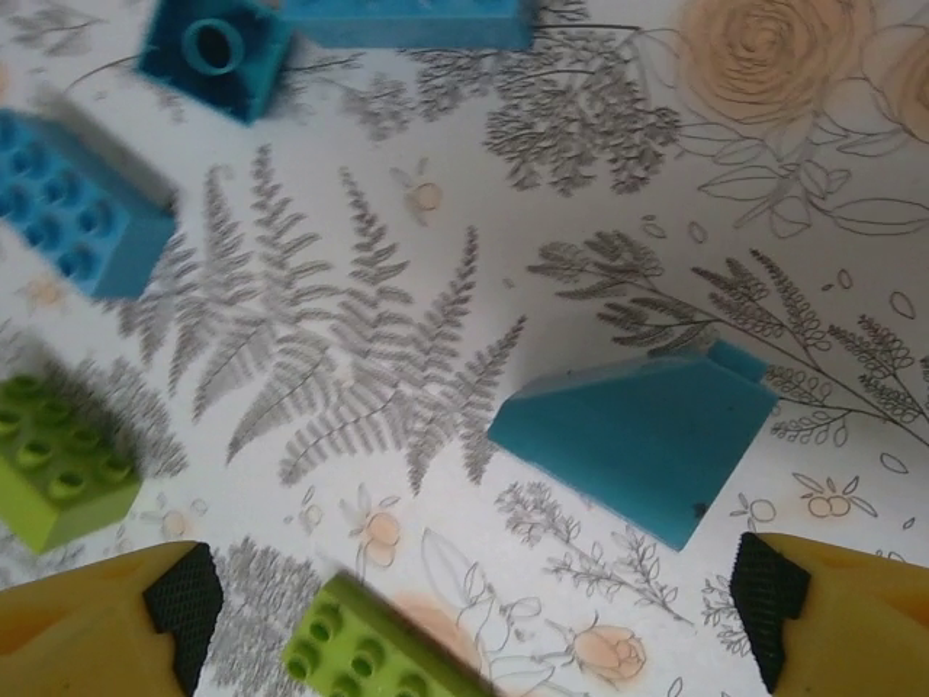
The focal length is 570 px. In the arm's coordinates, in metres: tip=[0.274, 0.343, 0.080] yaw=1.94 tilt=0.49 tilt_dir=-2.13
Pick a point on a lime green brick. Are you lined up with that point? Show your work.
Lime green brick: at (66, 485)
Going straight down, the gripper lands at: (545, 464)
Offset right in the picture ≈ -0.148 m
Offset up in the picture ≈ -0.009 m
Picture right, in the arm's axes = (cos(yaw), sin(yaw)) = (cos(1.94), sin(1.94)) = (-0.361, 0.933)
Picture up, in the arm's axes = (-sin(yaw), cos(yaw)) = (-0.933, -0.361)
Move = offset right × picture right + offset up × picture up = -0.148 × (-0.361, 0.933) + (-0.009) × (-0.933, -0.361) = (0.062, -0.135) m
Goal = tip + move = (0.274, 0.343) + (0.062, -0.135) = (0.336, 0.208) m
Distance to move = √(0.062² + (-0.135)²) = 0.149 m
Lined up (within 0.02 m)? 0.149 ≥ 0.02, so no
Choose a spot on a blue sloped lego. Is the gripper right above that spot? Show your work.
Blue sloped lego: at (218, 51)
Going straight down, the gripper lands at: (545, 464)
Offset right in the picture ≈ -0.086 m
Offset up in the picture ≈ 0.116 m
Picture right, in the arm's axes = (cos(yaw), sin(yaw)) = (cos(1.94), sin(1.94)) = (-0.361, 0.933)
Picture up, in the arm's axes = (-sin(yaw), cos(yaw)) = (-0.933, -0.361)
Move = offset right × picture right + offset up × picture up = -0.086 × (-0.361, 0.933) + 0.116 × (-0.933, -0.361) = (-0.077, -0.122) m
Goal = tip + move = (0.274, 0.343) + (-0.077, -0.122) = (0.197, 0.221) m
Distance to move = √((-0.077)² + (-0.122)²) = 0.144 m
Lined up (within 0.02 m)? 0.144 ≥ 0.02, so no
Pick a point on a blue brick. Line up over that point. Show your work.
Blue brick: at (76, 211)
Going straight down, the gripper lands at: (545, 464)
Offset right in the picture ≈ -0.135 m
Offset up in the picture ≈ 0.075 m
Picture right, in the arm's axes = (cos(yaw), sin(yaw)) = (cos(1.94), sin(1.94)) = (-0.361, 0.933)
Picture up, in the arm's axes = (-sin(yaw), cos(yaw)) = (-0.933, -0.361)
Move = offset right × picture right + offset up × picture up = -0.135 × (-0.361, 0.933) + 0.075 × (-0.933, -0.361) = (-0.021, -0.153) m
Goal = tip + move = (0.274, 0.343) + (-0.021, -0.153) = (0.253, 0.190) m
Distance to move = √((-0.021)² + (-0.153)²) = 0.154 m
Lined up to begin with (within 0.02 m)? 0.154 ≥ 0.02, so no
